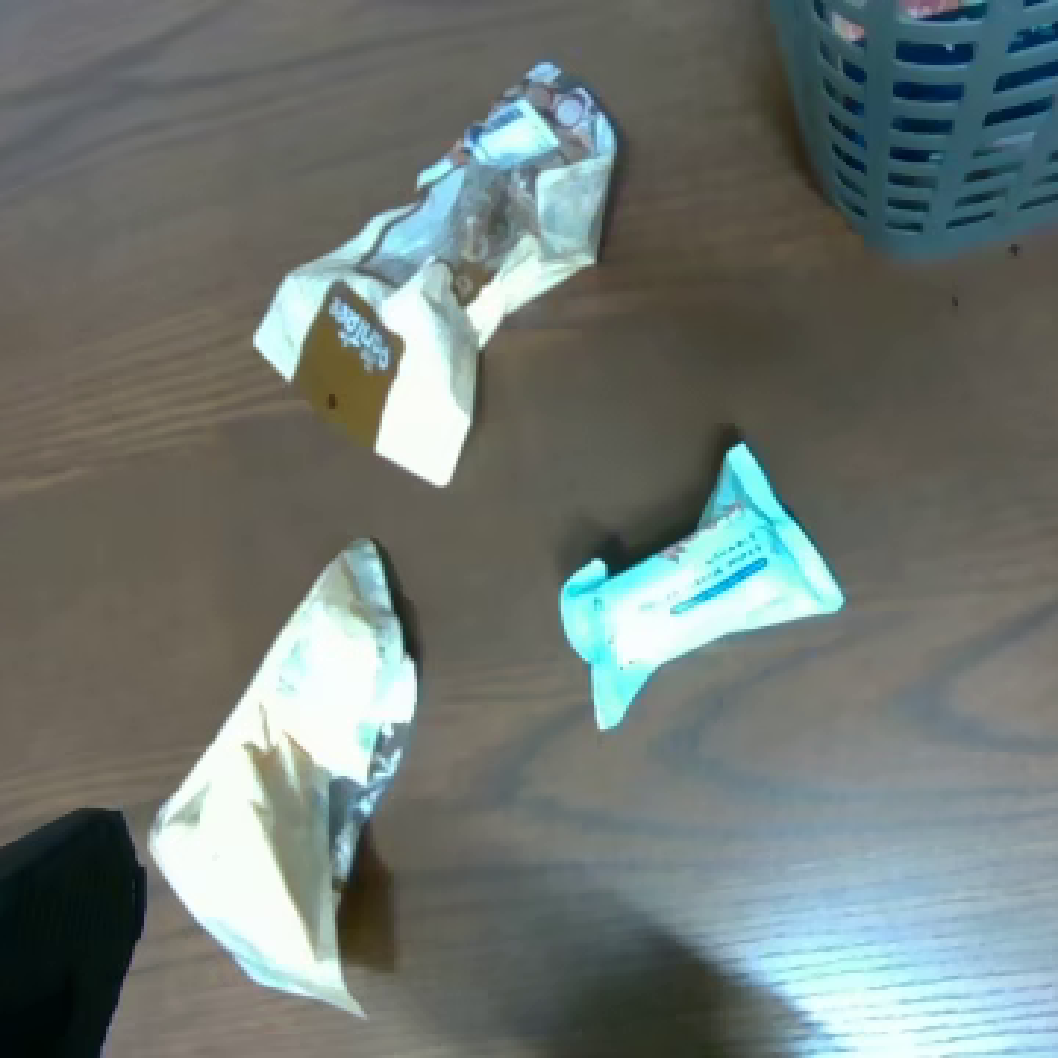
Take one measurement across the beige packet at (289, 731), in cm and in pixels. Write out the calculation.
Real size ~ 18.0 cm
Edge pixels: (248, 975), (315, 584)
Apparent size = sqrt((315 - 248)**2 + (975 - 584)**2) = 397 px
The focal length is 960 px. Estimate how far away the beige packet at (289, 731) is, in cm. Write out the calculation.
Depth = focal length * real size / apparent size = 960 * 18.0 / 397 = 43.5 cm
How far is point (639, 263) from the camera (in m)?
0.499
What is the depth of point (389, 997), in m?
0.453
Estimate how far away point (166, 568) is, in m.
0.521
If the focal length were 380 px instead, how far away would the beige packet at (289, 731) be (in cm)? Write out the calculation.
Depth = focal length * real size / apparent size = 380 * 18.0 / 397 = 17.2 cm
